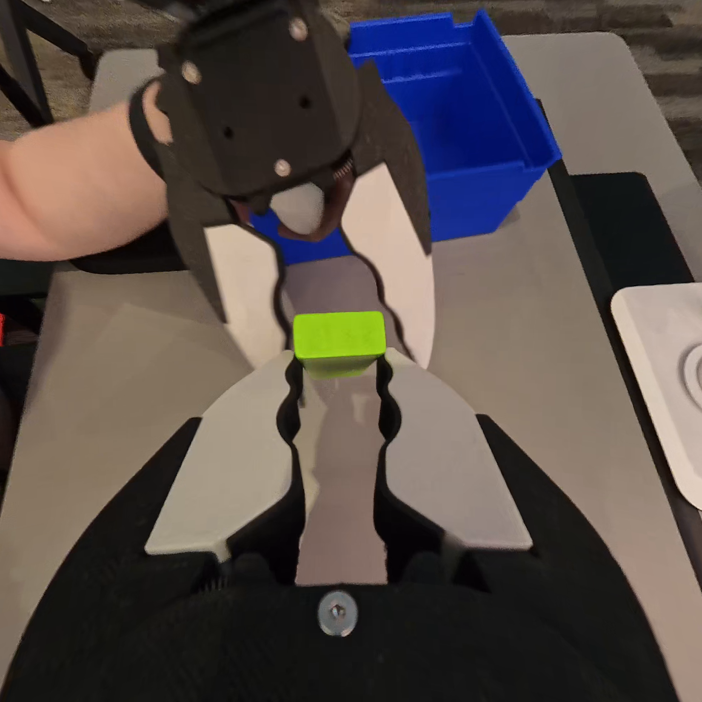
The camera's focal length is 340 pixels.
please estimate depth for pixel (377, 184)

roughly 14.3 centimetres

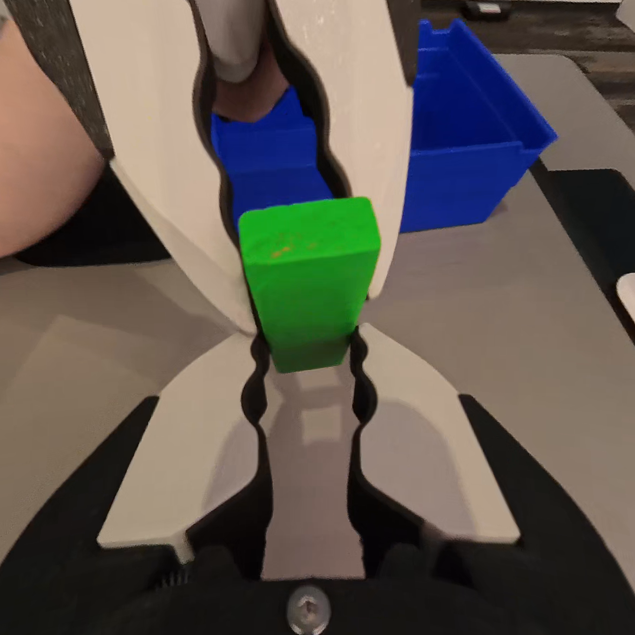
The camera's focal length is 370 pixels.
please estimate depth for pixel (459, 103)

roughly 44.0 centimetres

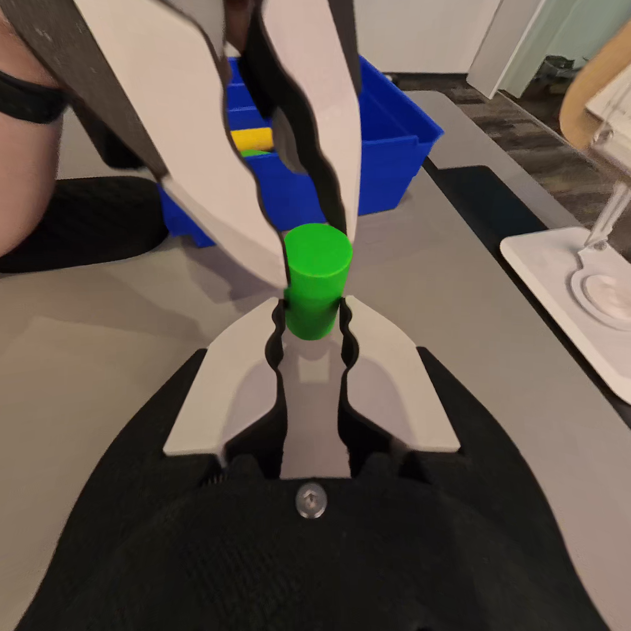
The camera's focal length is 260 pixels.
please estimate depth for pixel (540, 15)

roughly 221.4 centimetres

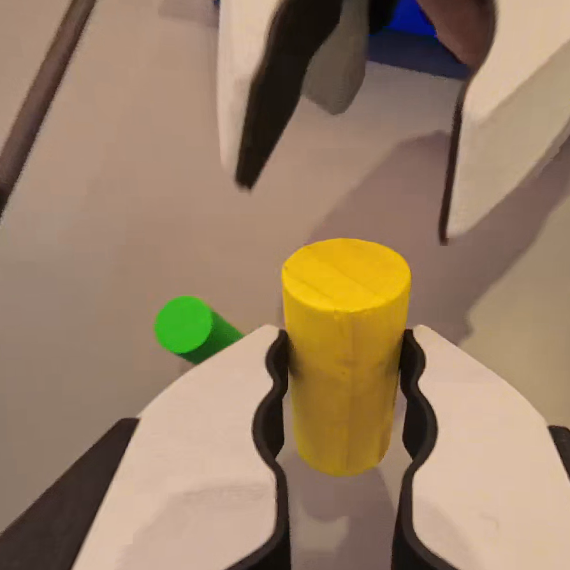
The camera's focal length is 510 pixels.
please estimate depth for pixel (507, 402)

roughly 9.3 centimetres

